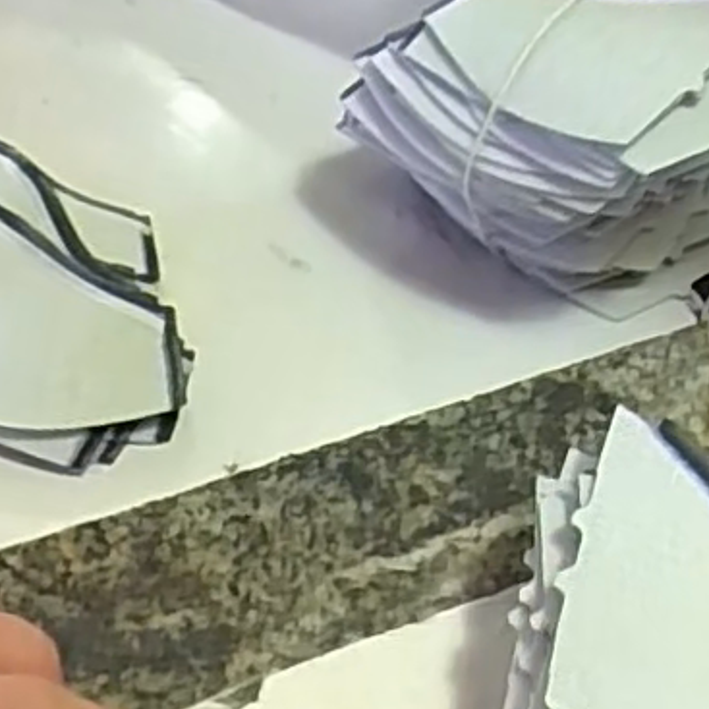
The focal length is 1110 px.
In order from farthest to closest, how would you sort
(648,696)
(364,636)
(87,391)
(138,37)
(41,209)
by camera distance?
1. (138,37)
2. (41,209)
3. (87,391)
4. (364,636)
5. (648,696)

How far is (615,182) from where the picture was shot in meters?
0.292

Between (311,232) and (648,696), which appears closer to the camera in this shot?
(648,696)

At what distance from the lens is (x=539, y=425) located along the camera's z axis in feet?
0.938

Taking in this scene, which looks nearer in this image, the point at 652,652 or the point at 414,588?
the point at 652,652

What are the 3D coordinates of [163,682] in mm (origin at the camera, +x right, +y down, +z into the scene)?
(-44, 75, 251)

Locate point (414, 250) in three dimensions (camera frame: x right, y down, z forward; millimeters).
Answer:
(20, -34, 371)

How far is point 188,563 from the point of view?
0.881 feet

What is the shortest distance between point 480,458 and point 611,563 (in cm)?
7.5

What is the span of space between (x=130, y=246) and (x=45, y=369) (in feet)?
0.190

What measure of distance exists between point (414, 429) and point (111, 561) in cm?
8.2

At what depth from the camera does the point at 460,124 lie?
30.8cm

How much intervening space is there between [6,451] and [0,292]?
48mm

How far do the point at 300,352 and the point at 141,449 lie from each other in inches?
2.56

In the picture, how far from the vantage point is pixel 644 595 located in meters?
0.206

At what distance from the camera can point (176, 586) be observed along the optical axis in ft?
0.872

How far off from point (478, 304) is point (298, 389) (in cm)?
6.6

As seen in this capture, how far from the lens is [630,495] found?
219mm

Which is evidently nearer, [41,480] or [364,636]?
[364,636]

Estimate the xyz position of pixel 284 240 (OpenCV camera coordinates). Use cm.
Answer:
(-2.2, -3.7, 36.9)

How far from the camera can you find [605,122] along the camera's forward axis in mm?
285

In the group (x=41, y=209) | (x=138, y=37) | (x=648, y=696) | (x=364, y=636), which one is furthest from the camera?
(x=138, y=37)

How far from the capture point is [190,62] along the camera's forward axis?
0.436 metres
